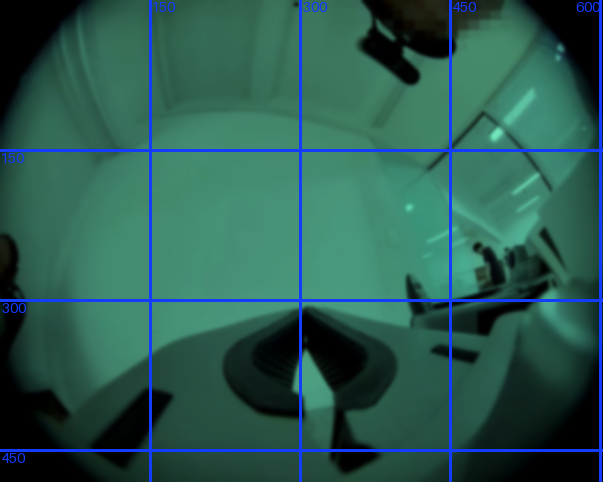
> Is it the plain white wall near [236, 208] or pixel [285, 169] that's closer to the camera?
The plain white wall near [236, 208].
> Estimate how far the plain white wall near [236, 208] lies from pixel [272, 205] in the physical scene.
16 centimetres.
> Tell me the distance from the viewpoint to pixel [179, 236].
46 centimetres.
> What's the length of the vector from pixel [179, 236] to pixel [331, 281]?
63 centimetres.
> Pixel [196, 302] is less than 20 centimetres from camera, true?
No.
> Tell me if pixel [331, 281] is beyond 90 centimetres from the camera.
No.
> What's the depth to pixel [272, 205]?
61 centimetres.
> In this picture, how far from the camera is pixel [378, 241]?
67 centimetres.
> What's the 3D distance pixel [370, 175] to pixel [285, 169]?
59 centimetres.
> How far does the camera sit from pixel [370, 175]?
88 centimetres.
